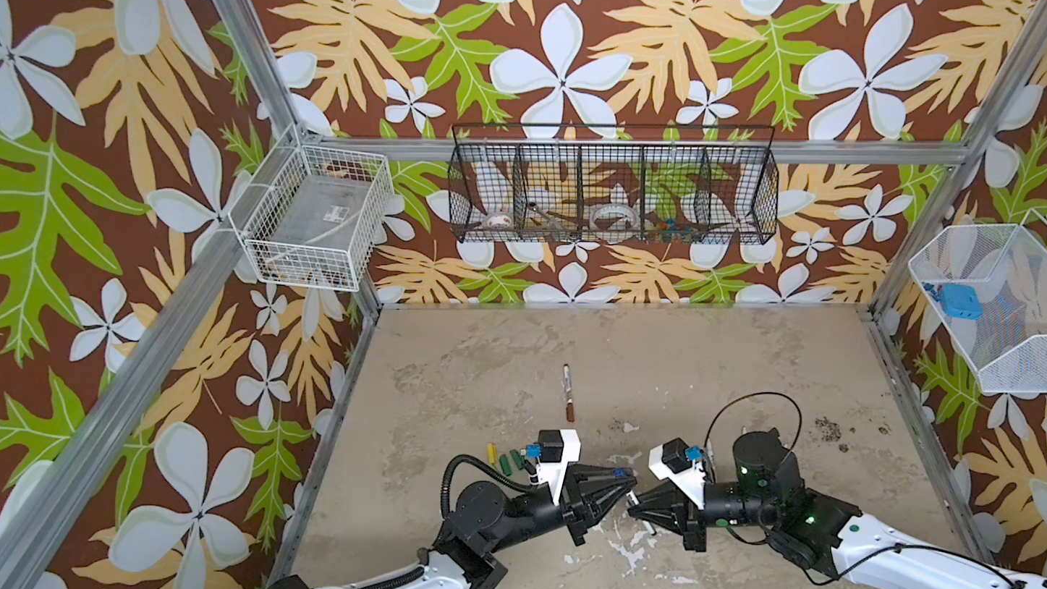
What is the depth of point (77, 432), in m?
0.544
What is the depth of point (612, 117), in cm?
91.1
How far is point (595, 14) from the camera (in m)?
0.788
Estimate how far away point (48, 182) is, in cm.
51.9
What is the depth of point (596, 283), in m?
1.229
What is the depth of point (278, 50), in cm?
83.5
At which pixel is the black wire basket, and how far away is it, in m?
(582, 182), 0.983 m
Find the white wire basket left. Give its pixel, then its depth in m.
(315, 218), 0.869 m
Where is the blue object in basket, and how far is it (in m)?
(959, 300), 0.873 m
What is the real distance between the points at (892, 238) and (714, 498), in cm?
78.3
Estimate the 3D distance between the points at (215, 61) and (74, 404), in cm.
51.5
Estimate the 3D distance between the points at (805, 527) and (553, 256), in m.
0.770
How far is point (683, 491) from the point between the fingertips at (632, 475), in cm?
7.7
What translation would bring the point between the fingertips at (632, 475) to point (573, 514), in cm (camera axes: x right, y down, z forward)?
-7.4, 3.3, -6.4
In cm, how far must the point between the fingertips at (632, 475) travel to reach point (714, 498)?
10.9
